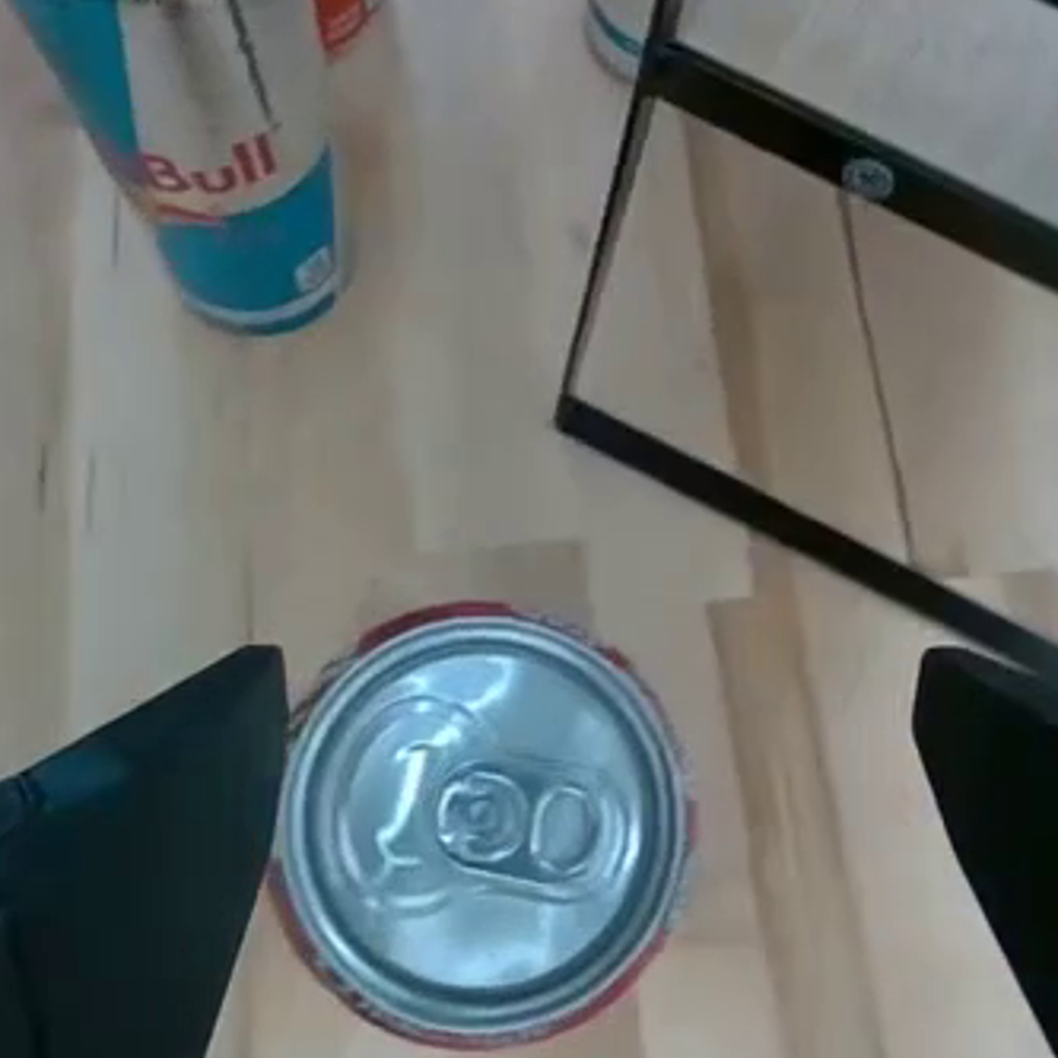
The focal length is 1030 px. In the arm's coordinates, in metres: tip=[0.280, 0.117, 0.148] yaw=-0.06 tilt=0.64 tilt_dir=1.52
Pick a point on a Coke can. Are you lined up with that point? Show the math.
Coke can: at (484, 837)
Going straight down, the gripper lands at: (610, 725)
Offset right in the image ≈ -0.017 m
Offset up in the image ≈ -0.015 m
Image right, in the arm's axes = (cos(yaw), sin(yaw)) = (cos(-0.06), sin(-0.06)) = (0.998, -0.060)
Image up, in the arm's axes = (-sin(yaw), cos(yaw)) = (0.060, 0.998)
Move = offset right × image right + offset up × image up = -0.017 × (0.998, -0.060) + (-0.015) × (0.060, 0.998) = (-0.018, -0.014) m
Target = tip + move = (0.280, 0.117) + (-0.018, -0.014) = (0.262, 0.103) m
Distance to move = √((-0.018)² + (-0.014)²) = 0.023 m
Lined up (within 0.02 m)? 0.023 ≥ 0.02, so no
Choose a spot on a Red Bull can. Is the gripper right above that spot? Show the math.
Red Bull can: at (173, 39)
Going straight down, the gripper lands at: (610, 725)
Offset right in the image ≈ -0.072 m
Offset up in the image ≈ 0.115 m
Image right, in the arm's axes = (cos(yaw), sin(yaw)) = (cos(-0.06), sin(-0.06)) = (0.998, -0.060)
Image up, in the arm's axes = (-sin(yaw), cos(yaw)) = (0.060, 0.998)
Move = offset right × image right + offset up × image up = -0.072 × (0.998, -0.060) + 0.115 × (0.060, 0.998) = (-0.065, 0.119) m
Target = tip + move = (0.280, 0.117) + (-0.065, 0.119) = (0.215, 0.236) m
Distance to move = √((-0.065)² + 0.119²) = 0.136 m
Lined up (within 0.02 m)? 0.136 ≥ 0.02, so no
